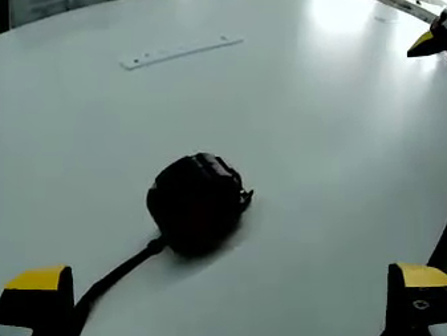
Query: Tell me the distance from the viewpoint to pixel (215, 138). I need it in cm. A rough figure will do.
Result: 37 centimetres
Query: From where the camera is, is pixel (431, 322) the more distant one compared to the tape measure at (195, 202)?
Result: no
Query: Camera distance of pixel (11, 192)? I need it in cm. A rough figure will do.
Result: 29 centimetres
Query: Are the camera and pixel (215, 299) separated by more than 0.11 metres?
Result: yes
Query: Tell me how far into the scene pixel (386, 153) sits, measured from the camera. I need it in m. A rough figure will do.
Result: 0.37 metres
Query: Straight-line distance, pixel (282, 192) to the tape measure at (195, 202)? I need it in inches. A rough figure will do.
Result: 5 inches
